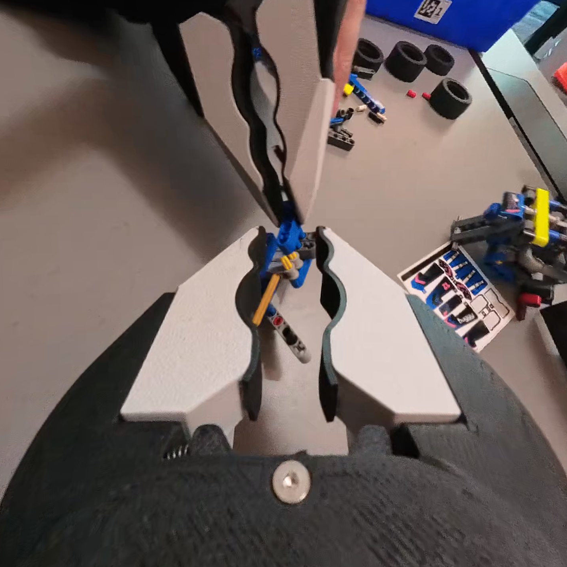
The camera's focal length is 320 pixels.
Q: Pick the nearer of the surface at (x=298, y=115) and the surface at (x=201, y=127).
A: surface at (x=298, y=115)
Q: the depth at the surface at (x=14, y=221) (cm)? Number only.
A: 17.3
Q: Between the surface at (x=46, y=212) and the surface at (x=21, y=8), what's closest to the camera?
A: surface at (x=46, y=212)
Q: How far does the camera sit from the surface at (x=271, y=343) (cm)? Number only.
A: 19.4
Q: how far is it the surface at (x=271, y=343) to the surface at (x=21, y=8)
Measure in cm. Number only.
A: 31.0
Q: Estimate the real-world distance between the surface at (x=504, y=308) and the surface at (x=14, y=221). Measure in cm. Number only.
A: 34.6
Q: So how far is the surface at (x=201, y=127) from the surface at (x=298, y=115) (cm)? Number only.
A: 13.6
